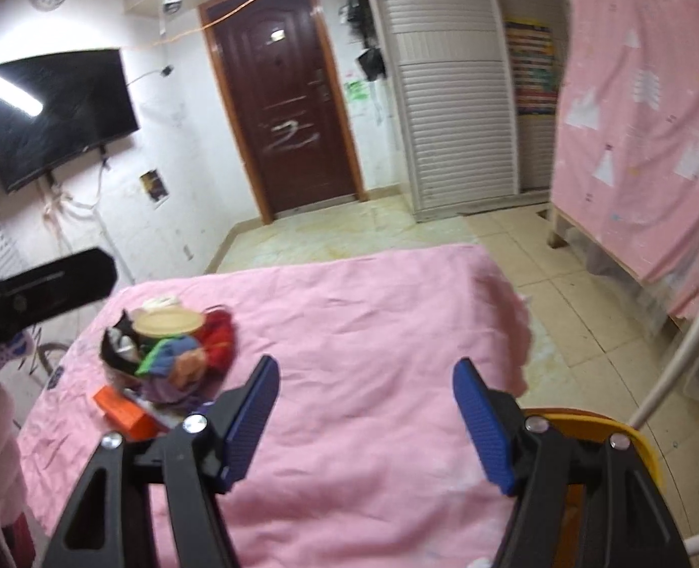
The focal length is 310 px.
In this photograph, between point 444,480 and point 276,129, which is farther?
point 276,129

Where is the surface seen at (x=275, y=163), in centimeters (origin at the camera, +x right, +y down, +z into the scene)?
(-60.9, -97.7, 234.8)

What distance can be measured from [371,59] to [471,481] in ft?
6.054

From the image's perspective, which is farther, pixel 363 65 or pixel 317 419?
pixel 363 65

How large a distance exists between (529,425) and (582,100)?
1.523 m

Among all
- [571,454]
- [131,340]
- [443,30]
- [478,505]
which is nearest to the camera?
[571,454]

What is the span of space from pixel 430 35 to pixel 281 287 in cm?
176.9

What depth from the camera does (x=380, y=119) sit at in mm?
2119

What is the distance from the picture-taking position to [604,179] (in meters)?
0.896

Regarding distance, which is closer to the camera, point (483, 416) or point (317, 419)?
point (483, 416)

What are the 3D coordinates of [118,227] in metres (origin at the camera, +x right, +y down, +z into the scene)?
(-1.135, -0.277, 1.190)

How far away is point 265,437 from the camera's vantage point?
0.184 meters

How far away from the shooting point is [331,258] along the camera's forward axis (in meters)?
1.875

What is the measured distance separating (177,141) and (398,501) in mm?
2354

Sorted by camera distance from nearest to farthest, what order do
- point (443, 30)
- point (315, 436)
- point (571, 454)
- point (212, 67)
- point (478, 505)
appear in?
1. point (571, 454)
2. point (478, 505)
3. point (315, 436)
4. point (443, 30)
5. point (212, 67)

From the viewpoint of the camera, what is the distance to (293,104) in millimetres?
2074

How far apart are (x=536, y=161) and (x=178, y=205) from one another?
243.5cm

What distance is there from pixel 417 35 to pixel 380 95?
548mm

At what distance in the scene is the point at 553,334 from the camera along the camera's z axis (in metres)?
1.032

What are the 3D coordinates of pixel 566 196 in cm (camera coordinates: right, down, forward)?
(103.0, -42.6, 117.5)

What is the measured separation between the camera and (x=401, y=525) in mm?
121

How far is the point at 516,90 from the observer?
4.820 ft

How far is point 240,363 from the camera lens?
253mm
